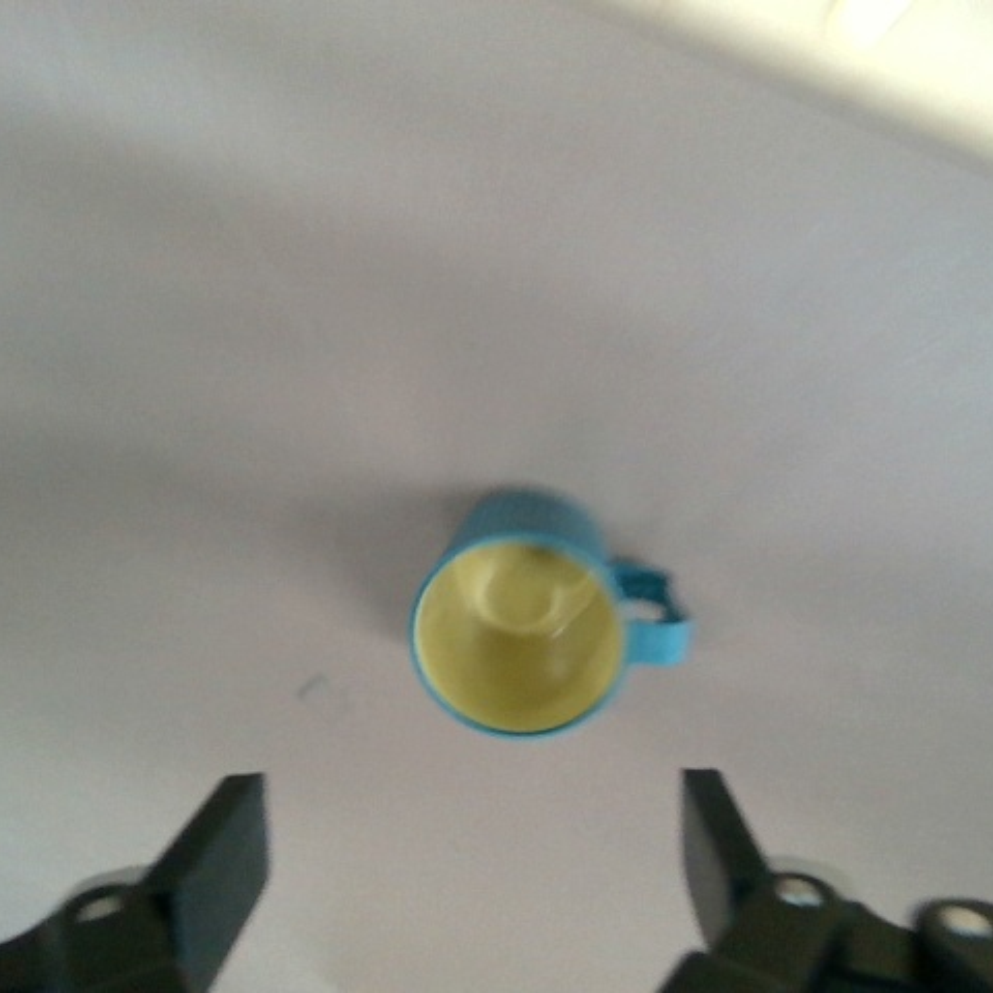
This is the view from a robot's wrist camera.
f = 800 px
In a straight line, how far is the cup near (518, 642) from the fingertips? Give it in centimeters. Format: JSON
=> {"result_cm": 22.3}
